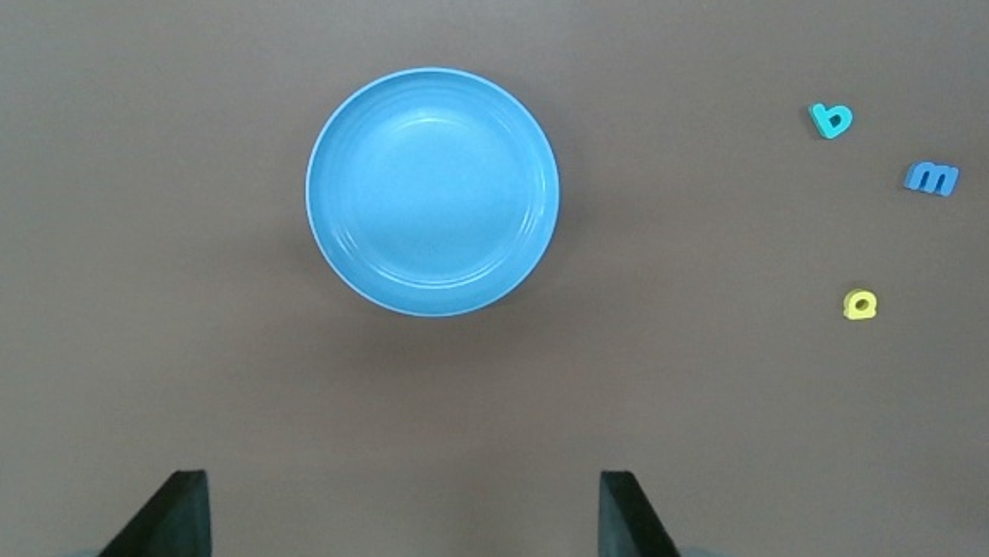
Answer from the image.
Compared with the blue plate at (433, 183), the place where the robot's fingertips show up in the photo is lower.
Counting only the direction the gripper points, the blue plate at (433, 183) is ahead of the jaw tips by 0.38 m.
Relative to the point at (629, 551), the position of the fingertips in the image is higher.
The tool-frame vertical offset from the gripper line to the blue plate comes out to 0.07 m up.
